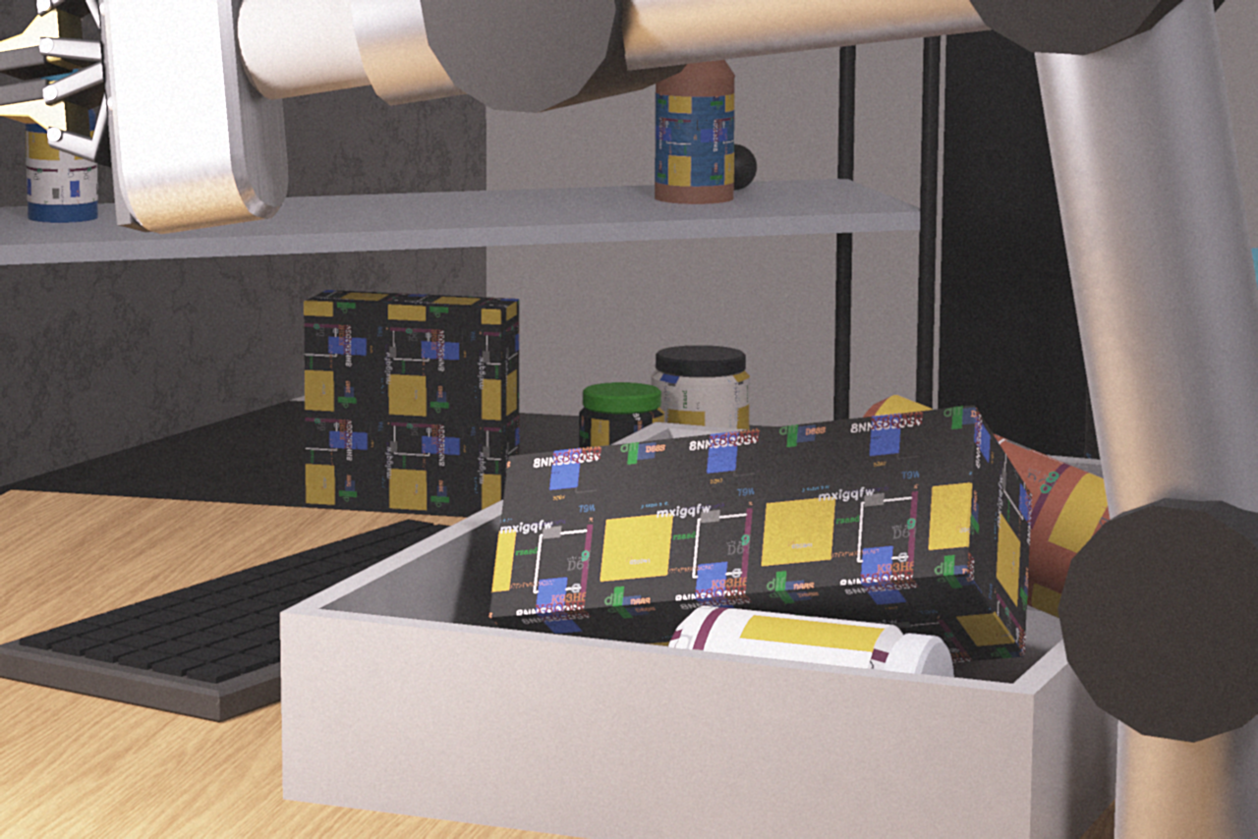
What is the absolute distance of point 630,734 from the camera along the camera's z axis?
139.0cm

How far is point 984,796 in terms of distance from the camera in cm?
134.2

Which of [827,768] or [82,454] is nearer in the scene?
[827,768]

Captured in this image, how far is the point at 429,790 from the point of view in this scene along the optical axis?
56.12 inches

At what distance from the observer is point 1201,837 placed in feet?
3.79

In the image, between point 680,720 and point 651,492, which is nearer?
point 680,720

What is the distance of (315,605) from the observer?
4.745 feet

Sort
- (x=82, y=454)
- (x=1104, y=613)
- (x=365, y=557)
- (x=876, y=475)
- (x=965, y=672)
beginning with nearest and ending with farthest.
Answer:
(x=1104, y=613)
(x=876, y=475)
(x=965, y=672)
(x=365, y=557)
(x=82, y=454)

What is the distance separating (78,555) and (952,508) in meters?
0.55

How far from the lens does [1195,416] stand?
1.14 m

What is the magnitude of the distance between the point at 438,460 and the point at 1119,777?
1.91 metres

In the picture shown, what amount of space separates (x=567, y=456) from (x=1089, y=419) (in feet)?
1.09

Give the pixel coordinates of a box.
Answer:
(773,531)

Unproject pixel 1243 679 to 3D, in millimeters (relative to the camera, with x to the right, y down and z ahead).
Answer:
(186, 79, 1127)

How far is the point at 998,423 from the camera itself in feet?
14.40

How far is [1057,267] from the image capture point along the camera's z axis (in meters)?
4.34

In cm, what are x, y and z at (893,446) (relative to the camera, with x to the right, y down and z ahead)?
(10.6, 1.1, 148.9)

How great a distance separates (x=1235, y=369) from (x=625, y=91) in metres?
0.27
